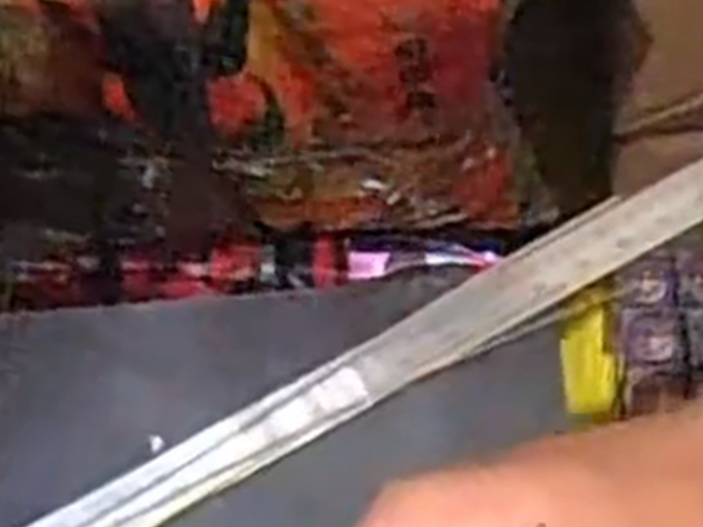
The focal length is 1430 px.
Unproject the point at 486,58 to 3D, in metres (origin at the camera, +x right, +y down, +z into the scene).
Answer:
(0.081, -0.122, 0.859)

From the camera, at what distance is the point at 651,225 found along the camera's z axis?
724 mm

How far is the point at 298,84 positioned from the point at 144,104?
0.095 m

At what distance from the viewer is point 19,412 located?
2.375 feet

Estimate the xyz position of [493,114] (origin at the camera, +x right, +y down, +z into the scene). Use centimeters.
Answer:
(9.3, -9.6, 93.4)

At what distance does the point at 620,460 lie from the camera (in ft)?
1.050

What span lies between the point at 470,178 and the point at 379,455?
14.19 inches

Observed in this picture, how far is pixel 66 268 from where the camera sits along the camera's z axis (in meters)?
1.139

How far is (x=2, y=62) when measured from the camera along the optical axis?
85.7 centimetres

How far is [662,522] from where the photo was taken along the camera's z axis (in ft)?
1.021

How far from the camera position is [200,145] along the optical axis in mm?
931

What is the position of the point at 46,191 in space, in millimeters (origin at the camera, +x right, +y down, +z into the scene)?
(-214, -50, 1064)

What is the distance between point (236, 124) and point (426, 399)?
27.2 cm

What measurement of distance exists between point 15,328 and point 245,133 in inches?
9.46

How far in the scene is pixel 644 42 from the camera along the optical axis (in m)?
1.066

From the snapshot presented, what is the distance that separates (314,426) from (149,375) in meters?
0.090

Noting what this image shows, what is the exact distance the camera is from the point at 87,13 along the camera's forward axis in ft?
2.659
